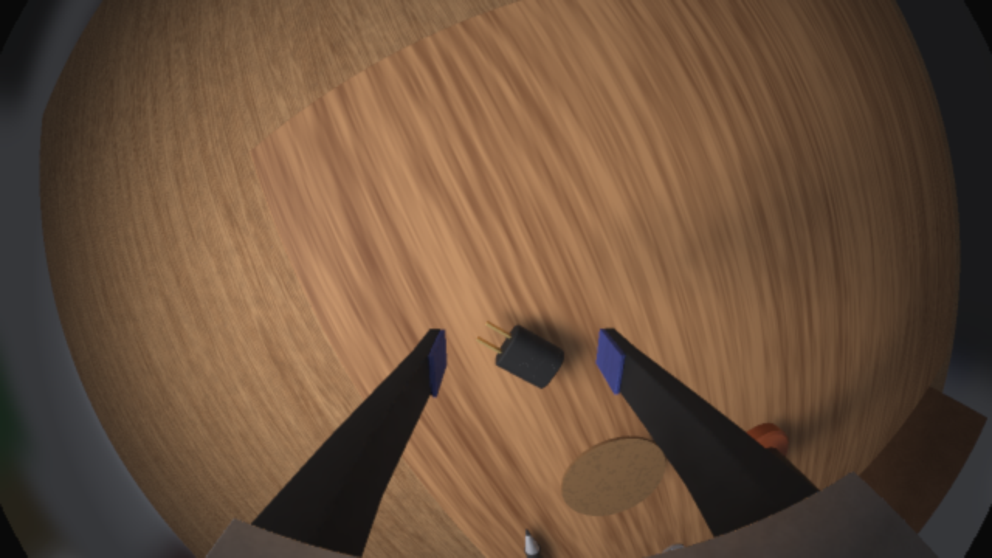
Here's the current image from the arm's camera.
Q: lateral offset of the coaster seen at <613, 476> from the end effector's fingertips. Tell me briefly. It's 3.6 inches to the right.
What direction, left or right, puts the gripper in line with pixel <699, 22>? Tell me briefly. Easy: right.
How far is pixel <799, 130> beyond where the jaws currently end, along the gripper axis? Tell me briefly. Pixel <799, 130> is 4.0 inches ahead.
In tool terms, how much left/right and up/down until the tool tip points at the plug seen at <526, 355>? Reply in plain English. 0.3 inches to the right and 1.5 inches down in the end effector's frame.
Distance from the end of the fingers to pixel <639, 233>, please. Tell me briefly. 5.5 inches away.
